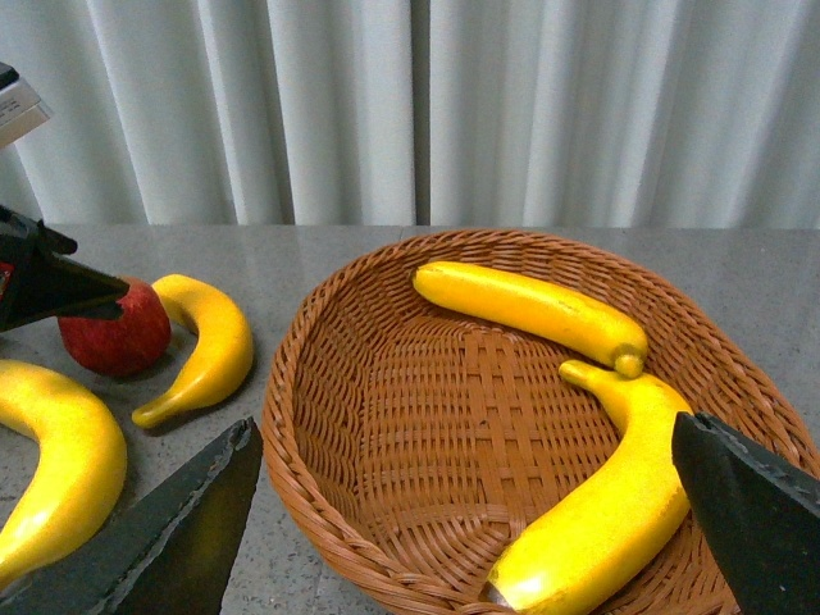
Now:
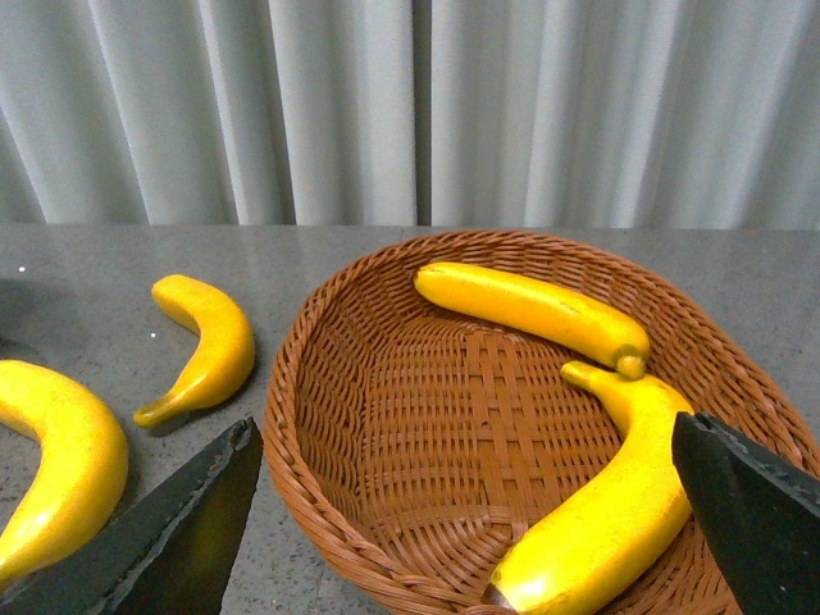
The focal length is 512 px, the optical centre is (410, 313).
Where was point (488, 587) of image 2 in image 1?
[486, 585]
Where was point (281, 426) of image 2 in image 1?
[279, 425]
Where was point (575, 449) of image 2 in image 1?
[573, 447]
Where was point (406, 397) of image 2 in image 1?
[405, 396]
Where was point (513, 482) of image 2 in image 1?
[511, 481]
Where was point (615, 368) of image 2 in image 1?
[613, 367]
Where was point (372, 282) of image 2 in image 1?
[370, 281]
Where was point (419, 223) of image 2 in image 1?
[418, 223]
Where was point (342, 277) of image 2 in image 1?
[341, 276]
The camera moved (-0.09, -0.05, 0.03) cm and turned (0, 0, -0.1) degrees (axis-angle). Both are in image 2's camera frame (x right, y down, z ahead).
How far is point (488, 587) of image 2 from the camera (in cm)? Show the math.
Match in image 1: (486, 585)
Lens distortion: small
Without the rotation = (486, 585) rotated by (0, 0, 0.1) degrees = (486, 585)
Parallax in x = 486 − 488 = -2 px, too small to triangulate
Depth ≈ 19.6 cm
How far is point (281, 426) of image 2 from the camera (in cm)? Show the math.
Match in image 1: (279, 425)
Lens distortion: small
Without the rotation = (279, 425) rotated by (0, 0, 0.1) degrees = (279, 425)
Parallax in x = 279 − 281 = -2 px, too small to triangulate
Depth ≈ 24.1 cm
